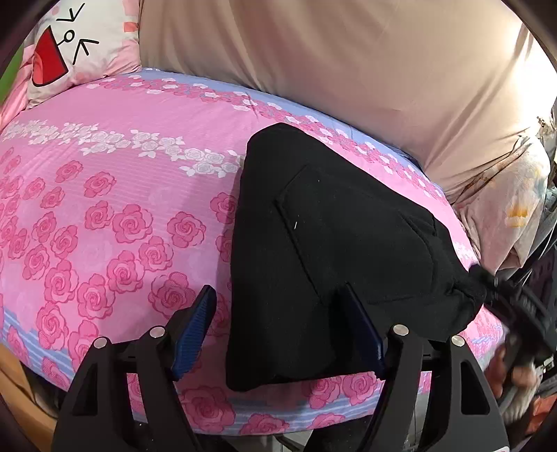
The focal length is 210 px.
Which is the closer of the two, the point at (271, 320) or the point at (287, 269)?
the point at (271, 320)
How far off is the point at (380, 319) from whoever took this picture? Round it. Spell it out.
eight centimetres
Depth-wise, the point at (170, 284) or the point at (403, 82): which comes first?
the point at (170, 284)
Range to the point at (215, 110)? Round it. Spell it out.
thirty-four centimetres
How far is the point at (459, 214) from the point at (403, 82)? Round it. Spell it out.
fifty-seven centimetres
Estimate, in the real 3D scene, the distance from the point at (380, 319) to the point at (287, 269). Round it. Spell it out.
six centimetres
